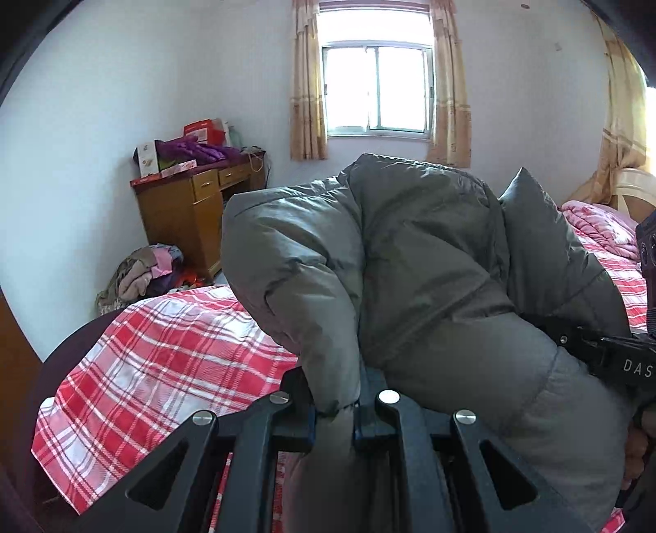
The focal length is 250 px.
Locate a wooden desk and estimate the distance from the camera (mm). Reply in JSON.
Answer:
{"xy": [192, 213], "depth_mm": 1342}

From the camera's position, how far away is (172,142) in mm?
1261

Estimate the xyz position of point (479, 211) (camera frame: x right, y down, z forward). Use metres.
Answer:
(0.100, -0.047, 0.142)

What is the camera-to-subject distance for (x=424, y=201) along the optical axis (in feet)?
0.482

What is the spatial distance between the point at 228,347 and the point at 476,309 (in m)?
0.326

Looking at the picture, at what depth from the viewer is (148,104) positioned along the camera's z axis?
1.152 m

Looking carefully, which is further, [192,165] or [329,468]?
[192,165]

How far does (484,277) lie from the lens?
0.420ft

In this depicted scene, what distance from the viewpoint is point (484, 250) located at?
0.466 feet

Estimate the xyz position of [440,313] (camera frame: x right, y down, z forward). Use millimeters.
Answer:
(56, 16, 118)

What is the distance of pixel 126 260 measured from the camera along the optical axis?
1218 millimetres

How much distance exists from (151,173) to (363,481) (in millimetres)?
1863

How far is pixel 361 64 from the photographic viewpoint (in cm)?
160.6

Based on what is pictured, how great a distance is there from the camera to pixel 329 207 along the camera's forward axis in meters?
0.139

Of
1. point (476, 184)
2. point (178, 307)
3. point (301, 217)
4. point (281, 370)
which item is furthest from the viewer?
point (178, 307)

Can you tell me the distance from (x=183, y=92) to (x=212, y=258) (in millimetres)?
1544

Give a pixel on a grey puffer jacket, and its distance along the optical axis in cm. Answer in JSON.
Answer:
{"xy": [426, 262], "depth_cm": 13.0}

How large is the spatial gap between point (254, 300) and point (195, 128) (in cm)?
226.1

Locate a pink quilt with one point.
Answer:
(598, 229)

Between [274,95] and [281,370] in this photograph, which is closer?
[281,370]
